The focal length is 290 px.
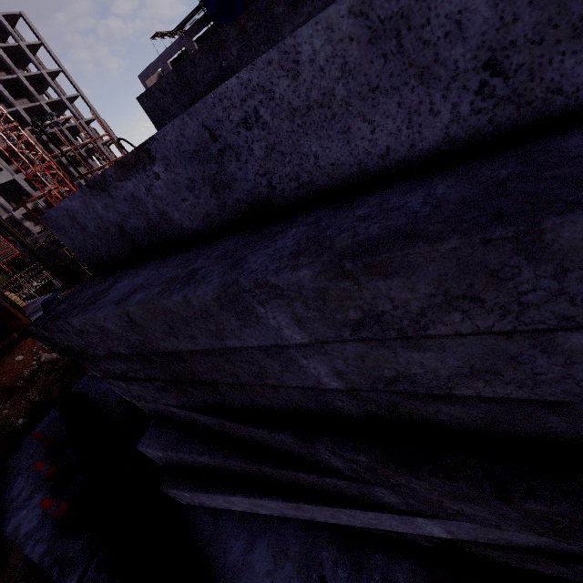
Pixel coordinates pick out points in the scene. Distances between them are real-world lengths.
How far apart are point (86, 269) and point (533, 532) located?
544 inches

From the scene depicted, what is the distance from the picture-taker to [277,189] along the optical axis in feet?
3.99

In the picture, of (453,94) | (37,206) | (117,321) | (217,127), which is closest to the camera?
(453,94)

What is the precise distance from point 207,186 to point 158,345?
2.61 ft

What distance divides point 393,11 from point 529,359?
3.15ft

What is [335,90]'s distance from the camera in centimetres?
91

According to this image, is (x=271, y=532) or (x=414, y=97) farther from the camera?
(x=271, y=532)

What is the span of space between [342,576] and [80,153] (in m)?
68.1

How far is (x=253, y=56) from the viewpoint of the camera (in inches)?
96.6

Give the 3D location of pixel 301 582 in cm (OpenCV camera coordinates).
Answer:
(7, 220, 220)

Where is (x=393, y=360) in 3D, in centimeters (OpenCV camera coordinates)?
(33, 22, 94)

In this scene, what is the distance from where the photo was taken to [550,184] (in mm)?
609

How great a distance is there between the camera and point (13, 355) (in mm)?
10273

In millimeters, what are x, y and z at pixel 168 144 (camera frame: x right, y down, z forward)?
(-535, -638, 1264)

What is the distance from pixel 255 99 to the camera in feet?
3.32

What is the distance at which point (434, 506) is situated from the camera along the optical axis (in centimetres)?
136

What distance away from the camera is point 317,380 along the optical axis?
1.18 m

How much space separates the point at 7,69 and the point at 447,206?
75.8m

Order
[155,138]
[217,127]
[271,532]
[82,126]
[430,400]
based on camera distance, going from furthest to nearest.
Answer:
1. [82,126]
2. [271,532]
3. [155,138]
4. [217,127]
5. [430,400]

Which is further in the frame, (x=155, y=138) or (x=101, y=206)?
(x=101, y=206)

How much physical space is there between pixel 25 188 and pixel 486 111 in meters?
61.8

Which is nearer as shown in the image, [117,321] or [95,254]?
[117,321]

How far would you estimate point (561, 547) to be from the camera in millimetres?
1347
